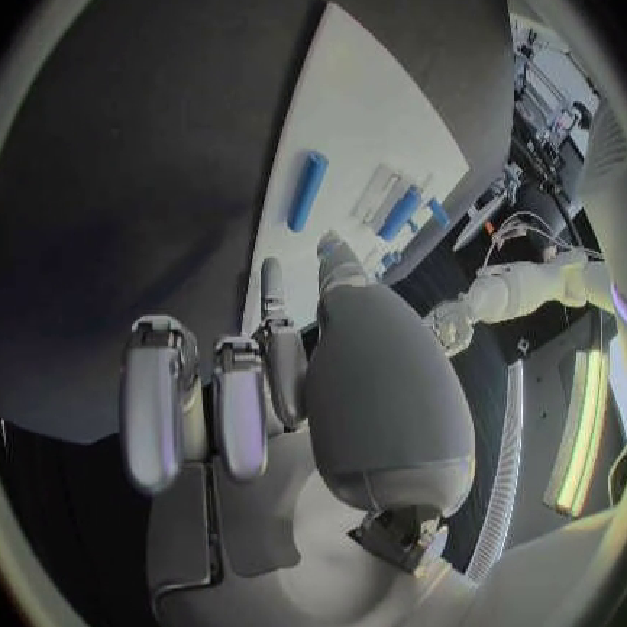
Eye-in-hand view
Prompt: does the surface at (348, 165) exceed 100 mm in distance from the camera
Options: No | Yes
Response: Yes

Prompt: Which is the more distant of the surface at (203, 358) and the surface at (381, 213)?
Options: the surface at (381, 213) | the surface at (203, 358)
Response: the surface at (203, 358)

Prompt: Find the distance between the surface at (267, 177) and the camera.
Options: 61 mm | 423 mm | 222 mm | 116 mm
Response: 116 mm

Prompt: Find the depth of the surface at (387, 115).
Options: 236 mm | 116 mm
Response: 116 mm

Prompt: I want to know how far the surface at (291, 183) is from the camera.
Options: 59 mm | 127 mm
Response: 127 mm

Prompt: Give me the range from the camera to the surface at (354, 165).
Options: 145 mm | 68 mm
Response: 145 mm

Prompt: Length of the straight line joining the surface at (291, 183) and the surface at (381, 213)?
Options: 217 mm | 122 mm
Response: 122 mm

